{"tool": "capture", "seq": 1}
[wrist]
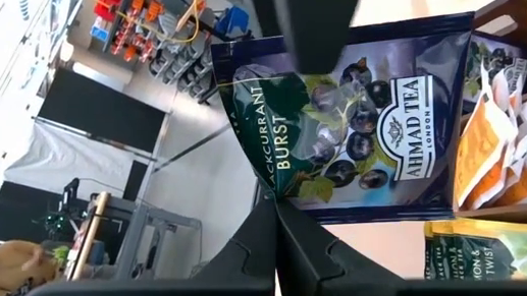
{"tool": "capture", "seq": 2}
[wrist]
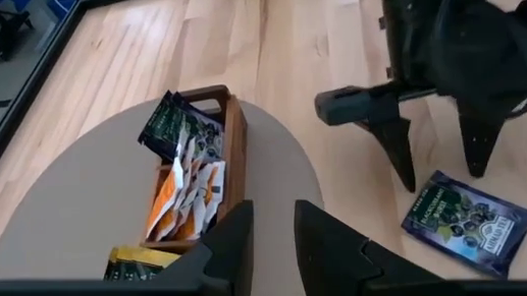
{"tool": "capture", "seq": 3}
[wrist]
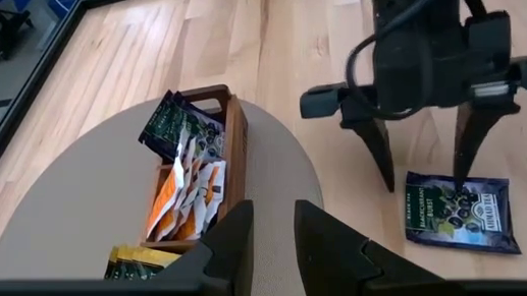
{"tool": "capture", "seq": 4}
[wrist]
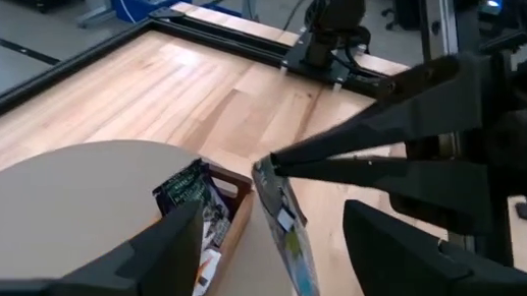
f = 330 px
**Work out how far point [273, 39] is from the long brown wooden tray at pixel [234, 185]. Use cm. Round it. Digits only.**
48

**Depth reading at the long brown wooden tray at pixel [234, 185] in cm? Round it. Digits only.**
35

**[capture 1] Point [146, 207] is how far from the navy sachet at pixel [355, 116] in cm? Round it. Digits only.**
274

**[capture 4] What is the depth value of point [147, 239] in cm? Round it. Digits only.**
7

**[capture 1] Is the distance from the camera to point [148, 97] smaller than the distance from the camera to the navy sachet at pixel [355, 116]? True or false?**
false

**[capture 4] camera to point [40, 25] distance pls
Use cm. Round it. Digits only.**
239

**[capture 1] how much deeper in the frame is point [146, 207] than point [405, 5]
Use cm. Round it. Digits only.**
216

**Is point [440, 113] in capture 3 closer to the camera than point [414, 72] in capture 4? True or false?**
false

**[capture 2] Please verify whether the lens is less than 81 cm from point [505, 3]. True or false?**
true

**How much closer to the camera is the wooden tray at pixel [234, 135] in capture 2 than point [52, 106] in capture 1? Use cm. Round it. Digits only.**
399

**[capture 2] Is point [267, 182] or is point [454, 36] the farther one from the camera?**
point [267, 182]

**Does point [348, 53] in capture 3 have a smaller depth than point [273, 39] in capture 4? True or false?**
true

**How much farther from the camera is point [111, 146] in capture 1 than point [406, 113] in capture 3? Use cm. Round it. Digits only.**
441

